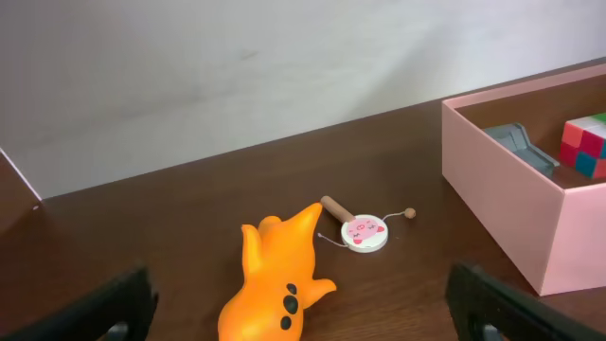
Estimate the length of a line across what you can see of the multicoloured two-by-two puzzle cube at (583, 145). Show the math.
Actual span ~ 6.2 cm
Edge pixels: (583, 117), (583, 173)
Span in pixels = 173 - 117 = 56 px
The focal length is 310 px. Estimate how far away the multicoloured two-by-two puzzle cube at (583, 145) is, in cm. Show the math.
Distance = focal length * actual span / span in pixels = 310 * 6.2 / 56 = 34.3 cm
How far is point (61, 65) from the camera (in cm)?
54.0
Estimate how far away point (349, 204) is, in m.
0.397
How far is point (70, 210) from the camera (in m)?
0.577
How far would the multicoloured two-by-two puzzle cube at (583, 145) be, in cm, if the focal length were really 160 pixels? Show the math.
Distance = focal length * actual span / span in pixels = 160 * 6.2 / 56 = 17.7 cm
